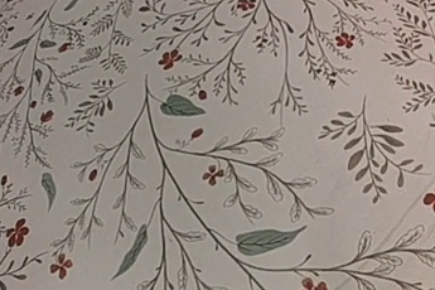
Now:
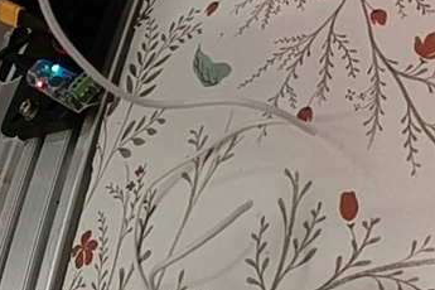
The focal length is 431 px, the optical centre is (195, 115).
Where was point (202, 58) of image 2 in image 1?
out of view
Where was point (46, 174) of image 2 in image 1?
out of view
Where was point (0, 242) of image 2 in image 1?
out of view
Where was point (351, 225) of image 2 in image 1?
[3, 187]
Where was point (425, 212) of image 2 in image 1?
[27, 179]
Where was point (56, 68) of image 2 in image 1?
out of view
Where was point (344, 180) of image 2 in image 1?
[4, 172]
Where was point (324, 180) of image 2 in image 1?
out of view
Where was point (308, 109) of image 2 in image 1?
out of view
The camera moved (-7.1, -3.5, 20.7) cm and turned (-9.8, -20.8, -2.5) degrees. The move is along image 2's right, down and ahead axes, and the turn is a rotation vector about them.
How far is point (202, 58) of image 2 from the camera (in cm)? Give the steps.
Same point in image 1: out of view, so can't triangulate
Depth ~ 18.6 cm
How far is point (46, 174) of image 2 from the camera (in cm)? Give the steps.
Same point in image 1: out of view, so can't triangulate
Depth ~ 20.5 cm
